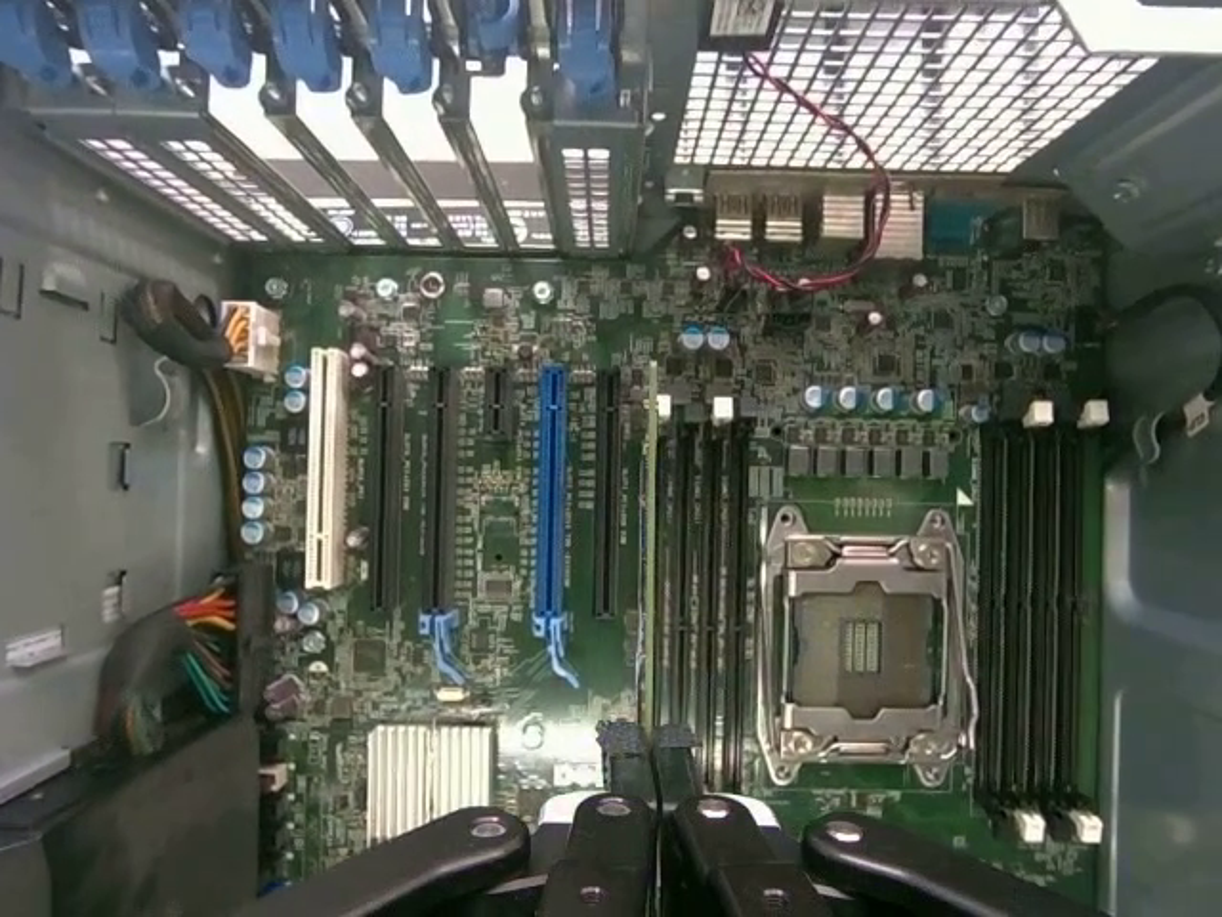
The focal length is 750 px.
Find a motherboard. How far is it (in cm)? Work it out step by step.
Position in the image: (562, 497)
Opposite edges: (250, 552), (1098, 558)
Size in pixels = √((1098 − 250)² + (558 − 552)²) = 848 px
True size ≈ 31.6 cm
Depth = focal length × true size ÷ size in pixels = 750 × 31.6 ÷ 848 = 27.9 cm
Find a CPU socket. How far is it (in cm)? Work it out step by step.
Position in the image: (863, 677)
Opposite edges: (865, 760), (868, 535)
Size in pixels = √((868 − 865)² + (760 − 535)²) = 225 px
True size ≈ 8.3 cm
Depth = focal length × true size ÷ size in pixels = 750 × 8.3 ÷ 225 = 27.7 cm
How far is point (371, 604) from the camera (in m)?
0.272
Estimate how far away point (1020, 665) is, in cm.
27.5
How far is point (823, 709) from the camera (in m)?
0.274
